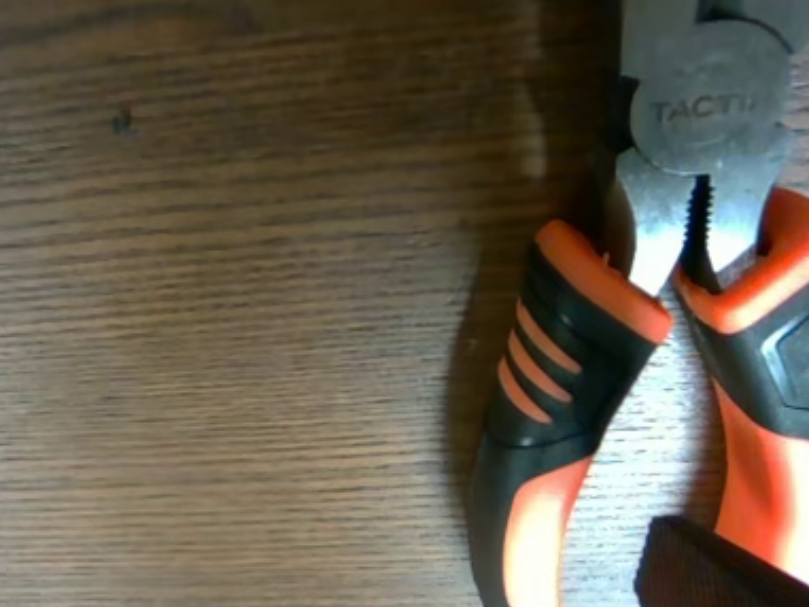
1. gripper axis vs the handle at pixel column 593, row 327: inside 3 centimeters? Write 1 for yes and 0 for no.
0
